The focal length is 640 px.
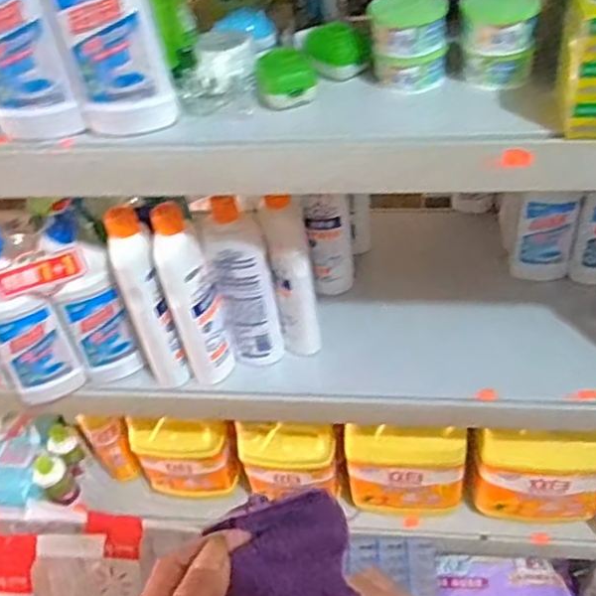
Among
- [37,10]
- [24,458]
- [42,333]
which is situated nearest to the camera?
[37,10]

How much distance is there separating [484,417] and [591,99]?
1.492 ft

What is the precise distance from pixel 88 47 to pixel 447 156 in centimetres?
31.7

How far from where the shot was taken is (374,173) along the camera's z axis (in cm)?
57.5

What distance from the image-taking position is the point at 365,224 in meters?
0.94

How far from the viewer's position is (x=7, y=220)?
0.97 metres

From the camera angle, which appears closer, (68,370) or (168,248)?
(168,248)

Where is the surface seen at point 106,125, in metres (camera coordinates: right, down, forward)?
(-0.173, -0.157, 0.584)

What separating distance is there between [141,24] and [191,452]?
26.57 inches

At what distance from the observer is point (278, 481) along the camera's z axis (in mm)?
1019

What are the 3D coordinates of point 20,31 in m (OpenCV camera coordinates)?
(-0.227, -0.219, 0.530)

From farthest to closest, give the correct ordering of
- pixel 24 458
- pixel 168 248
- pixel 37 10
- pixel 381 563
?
pixel 24 458 > pixel 381 563 > pixel 168 248 > pixel 37 10

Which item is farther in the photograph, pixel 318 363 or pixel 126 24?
pixel 318 363

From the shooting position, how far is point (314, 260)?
0.87 m

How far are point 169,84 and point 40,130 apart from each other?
0.13 m

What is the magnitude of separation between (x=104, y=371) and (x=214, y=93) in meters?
0.43

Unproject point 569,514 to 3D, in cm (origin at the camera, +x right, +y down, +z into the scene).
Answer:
(43.4, 34.4, 100.6)

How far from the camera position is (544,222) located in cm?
83.7

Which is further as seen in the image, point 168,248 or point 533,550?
point 533,550

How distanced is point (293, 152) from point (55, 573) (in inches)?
34.18

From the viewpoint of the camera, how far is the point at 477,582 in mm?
1180

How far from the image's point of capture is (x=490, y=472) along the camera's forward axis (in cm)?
92.7

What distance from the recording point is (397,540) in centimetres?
103.3
